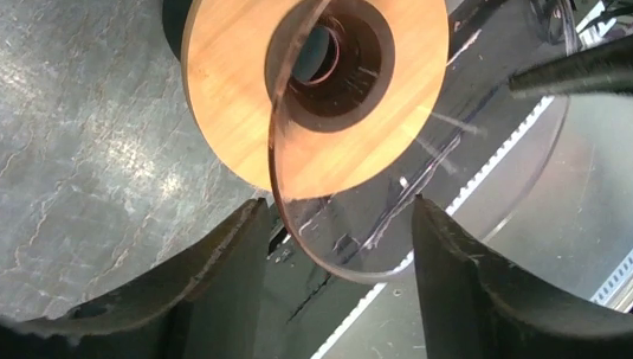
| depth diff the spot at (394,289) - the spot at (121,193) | 6 inches |
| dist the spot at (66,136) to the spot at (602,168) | 22 inches |
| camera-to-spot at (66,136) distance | 12 inches |
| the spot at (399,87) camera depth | 9 inches |
